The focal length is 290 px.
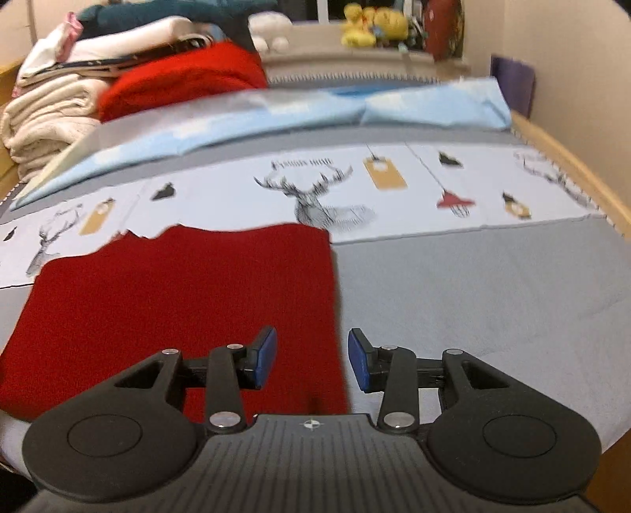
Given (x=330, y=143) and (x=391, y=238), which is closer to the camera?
(x=391, y=238)

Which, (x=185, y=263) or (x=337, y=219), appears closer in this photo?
(x=185, y=263)

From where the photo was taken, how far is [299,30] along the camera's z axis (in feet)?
4.975

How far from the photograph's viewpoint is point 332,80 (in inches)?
43.98

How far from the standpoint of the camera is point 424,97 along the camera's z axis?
77.4cm

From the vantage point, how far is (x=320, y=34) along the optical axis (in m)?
1.477

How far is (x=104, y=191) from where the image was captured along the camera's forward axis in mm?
607

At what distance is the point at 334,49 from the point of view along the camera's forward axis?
111.7 cm

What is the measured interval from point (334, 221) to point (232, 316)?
22.5 cm

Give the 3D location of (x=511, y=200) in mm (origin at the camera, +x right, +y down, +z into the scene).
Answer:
(391, -126, 479)

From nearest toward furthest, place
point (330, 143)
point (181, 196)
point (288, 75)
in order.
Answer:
1. point (181, 196)
2. point (330, 143)
3. point (288, 75)

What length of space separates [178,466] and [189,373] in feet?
0.154

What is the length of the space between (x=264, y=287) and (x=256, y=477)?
0.981 feet

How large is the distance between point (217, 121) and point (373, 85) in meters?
0.643

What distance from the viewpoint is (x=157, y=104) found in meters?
0.732

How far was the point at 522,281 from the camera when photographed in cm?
34.9

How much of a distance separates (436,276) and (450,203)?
0.183 m

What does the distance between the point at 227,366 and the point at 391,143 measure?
67.8 centimetres

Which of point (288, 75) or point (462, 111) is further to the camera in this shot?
point (288, 75)

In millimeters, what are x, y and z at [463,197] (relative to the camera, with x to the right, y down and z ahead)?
(278, -125, 489)

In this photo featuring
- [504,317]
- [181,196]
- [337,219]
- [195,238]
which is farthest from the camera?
[181,196]

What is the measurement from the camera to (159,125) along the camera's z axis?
772 mm

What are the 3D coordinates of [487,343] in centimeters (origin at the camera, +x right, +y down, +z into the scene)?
(20.5, 9.3, 29.5)
